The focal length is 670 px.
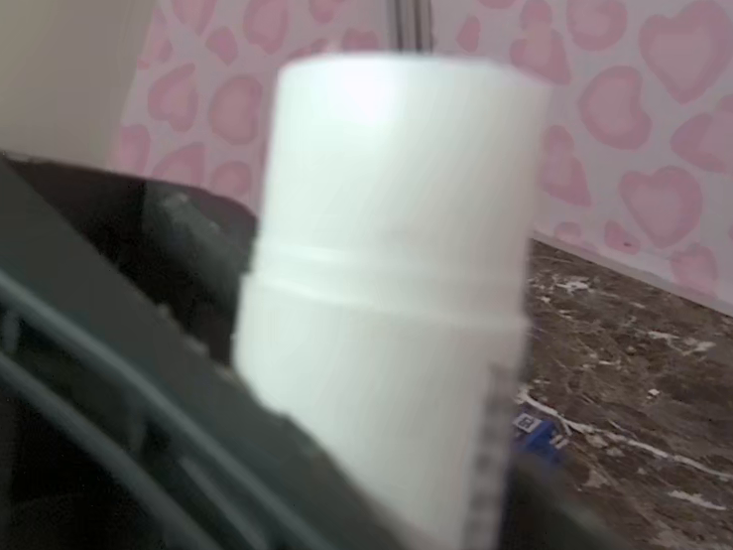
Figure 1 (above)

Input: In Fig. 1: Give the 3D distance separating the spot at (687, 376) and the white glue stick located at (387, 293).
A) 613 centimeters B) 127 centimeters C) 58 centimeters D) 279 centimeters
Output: C)
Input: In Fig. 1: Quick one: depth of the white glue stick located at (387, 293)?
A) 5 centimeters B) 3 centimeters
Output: A)
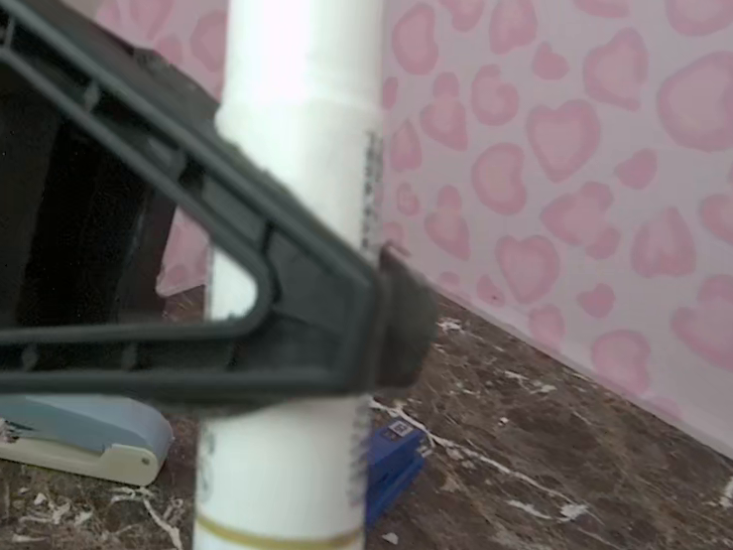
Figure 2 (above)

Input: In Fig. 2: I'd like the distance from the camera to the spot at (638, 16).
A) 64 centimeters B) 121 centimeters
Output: A)
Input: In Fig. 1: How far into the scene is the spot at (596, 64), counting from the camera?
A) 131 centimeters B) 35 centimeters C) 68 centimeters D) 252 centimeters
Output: C)
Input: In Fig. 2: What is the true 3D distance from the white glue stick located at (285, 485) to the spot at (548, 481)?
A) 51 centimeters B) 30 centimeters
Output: A)
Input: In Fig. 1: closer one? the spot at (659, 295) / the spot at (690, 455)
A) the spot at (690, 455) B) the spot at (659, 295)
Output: A)
